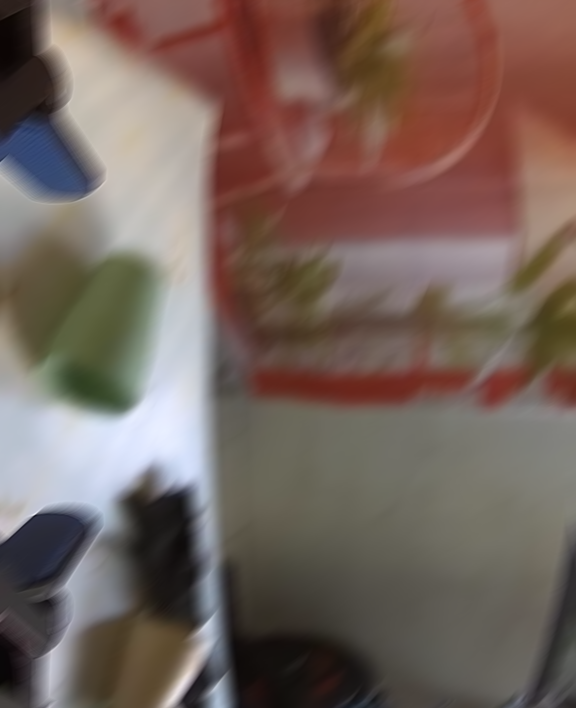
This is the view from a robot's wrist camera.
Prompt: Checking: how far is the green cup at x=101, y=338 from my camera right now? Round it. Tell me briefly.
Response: The green cup at x=101, y=338 sits 32 cm from the camera.

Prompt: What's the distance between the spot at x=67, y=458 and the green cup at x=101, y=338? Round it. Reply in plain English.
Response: Straight-line distance, the spot at x=67, y=458 to the green cup at x=101, y=338: 11 cm.

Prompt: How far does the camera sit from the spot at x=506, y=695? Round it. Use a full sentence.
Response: The distance from the camera to the spot at x=506, y=695 comes out to 129 cm.

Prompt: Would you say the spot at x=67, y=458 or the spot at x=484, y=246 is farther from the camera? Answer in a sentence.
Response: Between the spot at x=67, y=458 and the spot at x=484, y=246, the object deeper in the scene is the spot at x=484, y=246.

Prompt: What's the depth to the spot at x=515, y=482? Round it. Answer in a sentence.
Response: Looking through the camera, the spot at x=515, y=482 is about 127 cm away.

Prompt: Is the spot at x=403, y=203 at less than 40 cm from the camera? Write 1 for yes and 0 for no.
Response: 0

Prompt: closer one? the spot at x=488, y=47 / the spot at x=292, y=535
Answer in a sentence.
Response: In the depth comparison of the spot at x=488, y=47 and the spot at x=292, y=535, the closer one is the spot at x=488, y=47.

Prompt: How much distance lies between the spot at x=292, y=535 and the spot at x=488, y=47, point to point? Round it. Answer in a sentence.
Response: Between the spot at x=292, y=535 and the spot at x=488, y=47, the distance is 137 cm.

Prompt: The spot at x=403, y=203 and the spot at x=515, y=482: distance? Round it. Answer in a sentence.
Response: The distance of the spot at x=403, y=203 from the spot at x=515, y=482 is about 84 cm.

